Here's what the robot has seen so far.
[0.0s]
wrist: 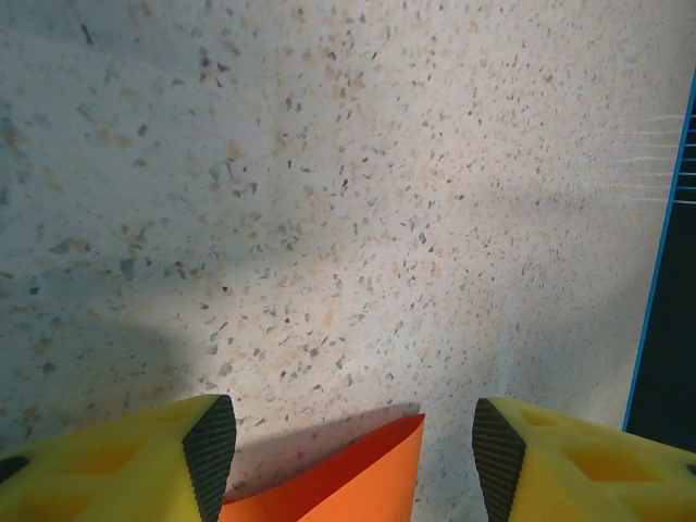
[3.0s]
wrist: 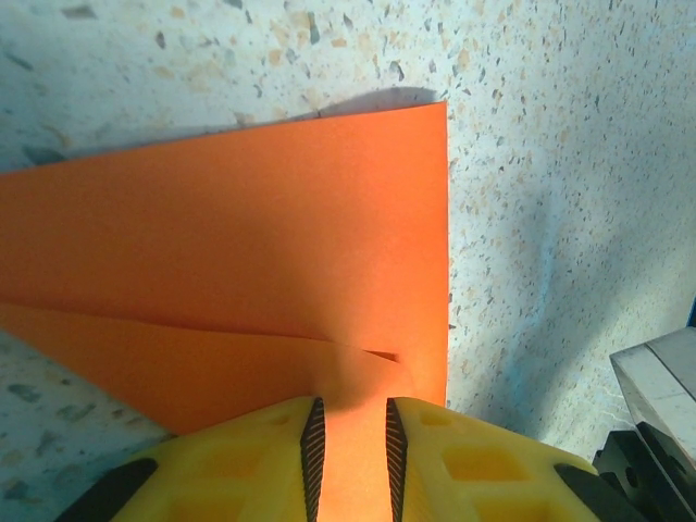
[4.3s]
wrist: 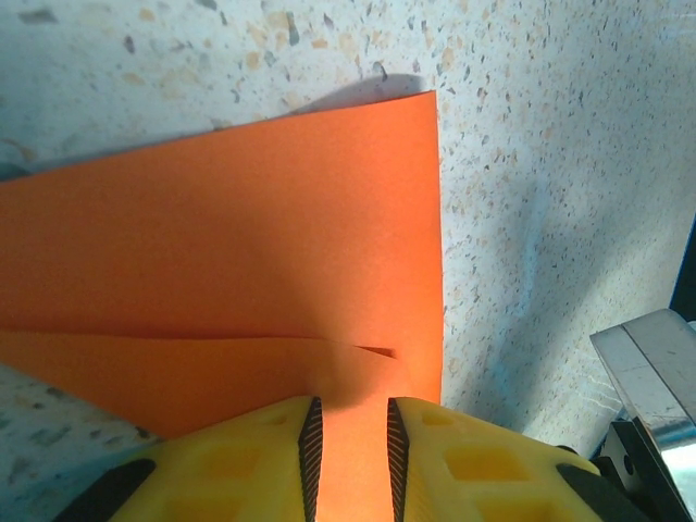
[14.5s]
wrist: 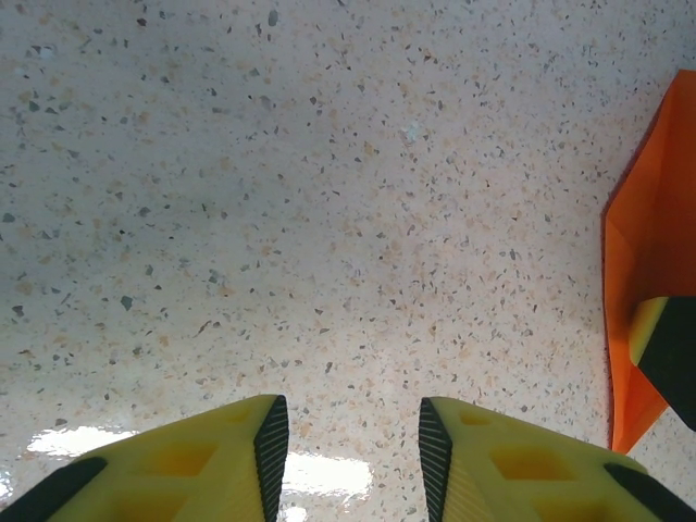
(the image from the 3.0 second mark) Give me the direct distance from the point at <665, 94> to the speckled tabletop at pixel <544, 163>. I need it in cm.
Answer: 12.9 cm
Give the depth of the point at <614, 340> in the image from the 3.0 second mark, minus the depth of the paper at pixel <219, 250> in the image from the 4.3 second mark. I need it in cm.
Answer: 19.9 cm
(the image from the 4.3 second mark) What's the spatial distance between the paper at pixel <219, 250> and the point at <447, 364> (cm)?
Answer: 9.3 cm
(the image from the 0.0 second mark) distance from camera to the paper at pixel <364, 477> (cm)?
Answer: 13.2 cm
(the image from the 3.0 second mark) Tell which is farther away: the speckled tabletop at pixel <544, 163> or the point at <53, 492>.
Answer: the speckled tabletop at pixel <544, 163>
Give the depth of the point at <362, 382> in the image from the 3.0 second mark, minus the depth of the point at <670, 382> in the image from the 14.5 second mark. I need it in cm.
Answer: -8.1 cm
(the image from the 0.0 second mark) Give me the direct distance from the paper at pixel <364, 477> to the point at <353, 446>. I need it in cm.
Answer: 1.4 cm
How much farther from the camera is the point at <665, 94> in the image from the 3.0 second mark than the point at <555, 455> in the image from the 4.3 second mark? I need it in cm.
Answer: 14.7 cm
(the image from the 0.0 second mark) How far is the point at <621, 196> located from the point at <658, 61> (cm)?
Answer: 11.9 cm
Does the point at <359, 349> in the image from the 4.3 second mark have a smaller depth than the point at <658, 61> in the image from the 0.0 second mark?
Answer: yes
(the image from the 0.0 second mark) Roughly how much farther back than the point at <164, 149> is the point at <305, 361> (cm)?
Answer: 3.8 cm
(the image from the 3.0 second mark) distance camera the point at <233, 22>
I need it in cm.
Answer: 6.2 cm
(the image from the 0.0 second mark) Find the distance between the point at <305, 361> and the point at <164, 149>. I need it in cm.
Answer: 6.9 cm
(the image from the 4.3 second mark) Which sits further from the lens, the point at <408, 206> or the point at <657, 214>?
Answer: the point at <657, 214>
